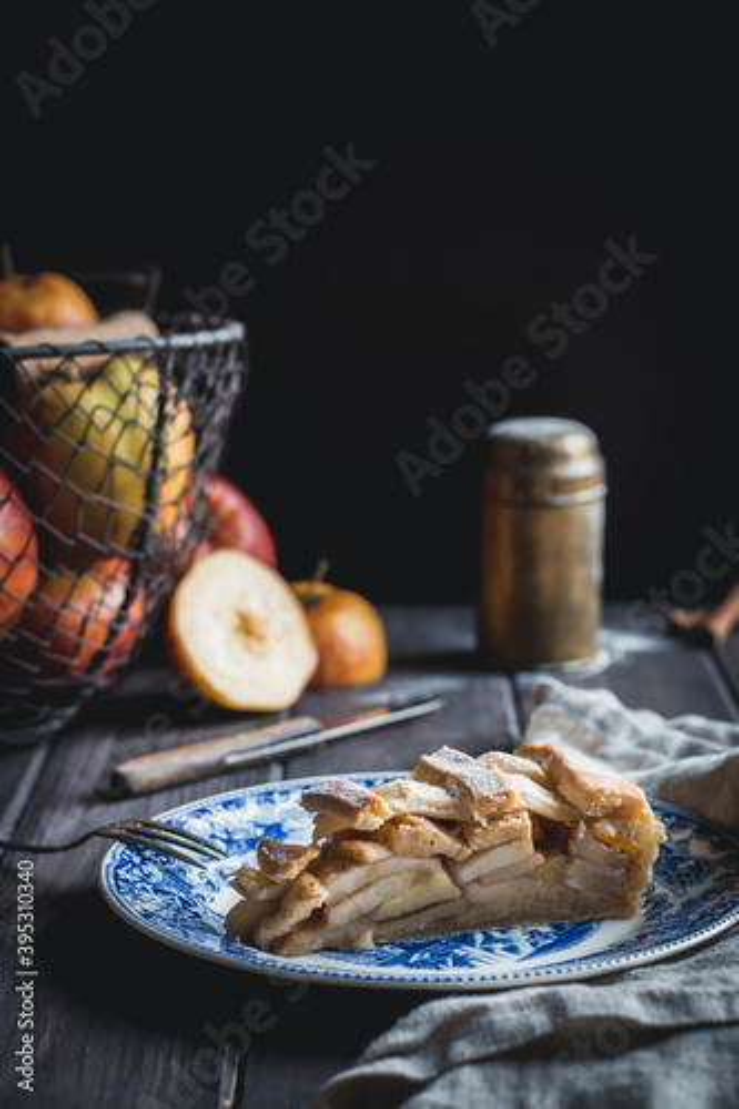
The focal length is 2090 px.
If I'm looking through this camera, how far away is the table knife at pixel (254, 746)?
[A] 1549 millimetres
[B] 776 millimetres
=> B
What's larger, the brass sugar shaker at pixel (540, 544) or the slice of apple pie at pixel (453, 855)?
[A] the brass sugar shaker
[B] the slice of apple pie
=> B
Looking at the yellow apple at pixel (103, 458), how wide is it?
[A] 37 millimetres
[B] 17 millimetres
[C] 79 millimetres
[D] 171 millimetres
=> C
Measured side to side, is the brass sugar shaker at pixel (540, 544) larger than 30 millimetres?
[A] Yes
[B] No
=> A
